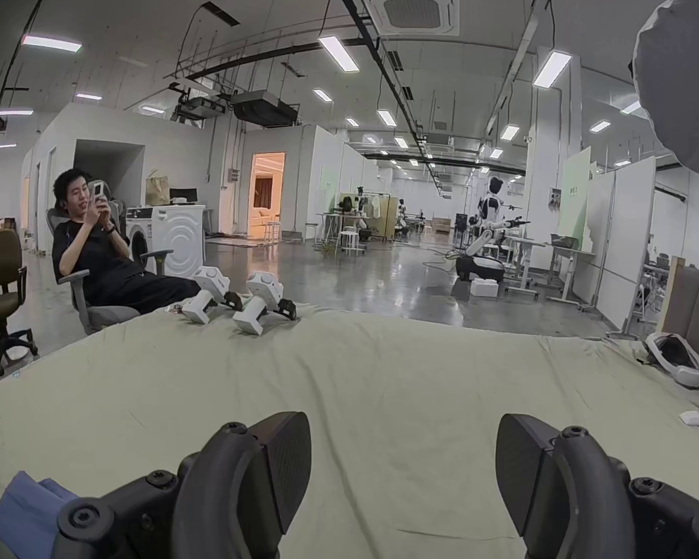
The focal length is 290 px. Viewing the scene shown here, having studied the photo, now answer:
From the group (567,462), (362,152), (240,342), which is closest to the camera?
(567,462)

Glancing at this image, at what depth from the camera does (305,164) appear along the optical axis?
22.806ft

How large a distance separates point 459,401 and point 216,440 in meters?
0.57

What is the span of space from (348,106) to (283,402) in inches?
322.50

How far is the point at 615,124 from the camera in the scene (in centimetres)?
419.2

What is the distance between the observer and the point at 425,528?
263mm

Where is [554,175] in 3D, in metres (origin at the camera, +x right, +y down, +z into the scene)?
(4.020, -2.180, 4.641)

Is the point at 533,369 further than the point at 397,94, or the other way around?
the point at 397,94

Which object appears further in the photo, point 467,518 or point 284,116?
point 284,116

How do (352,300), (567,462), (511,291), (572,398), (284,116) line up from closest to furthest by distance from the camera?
(567,462)
(572,398)
(352,300)
(511,291)
(284,116)

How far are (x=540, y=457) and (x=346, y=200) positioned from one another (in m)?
6.65

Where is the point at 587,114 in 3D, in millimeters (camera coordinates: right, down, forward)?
(5129, -3915, 4365)

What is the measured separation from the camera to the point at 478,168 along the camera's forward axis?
6.45 m

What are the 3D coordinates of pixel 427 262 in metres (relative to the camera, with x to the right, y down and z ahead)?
(1.414, -0.312, 5.191)

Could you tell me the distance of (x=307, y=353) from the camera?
738mm

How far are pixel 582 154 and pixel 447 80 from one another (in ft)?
14.47

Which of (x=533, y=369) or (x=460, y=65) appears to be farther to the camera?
(x=460, y=65)

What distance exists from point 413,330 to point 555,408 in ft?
1.70

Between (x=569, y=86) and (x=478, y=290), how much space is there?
535.5 centimetres

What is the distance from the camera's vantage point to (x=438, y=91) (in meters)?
6.22

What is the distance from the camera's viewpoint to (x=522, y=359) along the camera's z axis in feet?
2.33

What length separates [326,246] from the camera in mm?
6112

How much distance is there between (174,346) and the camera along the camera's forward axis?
71.9cm
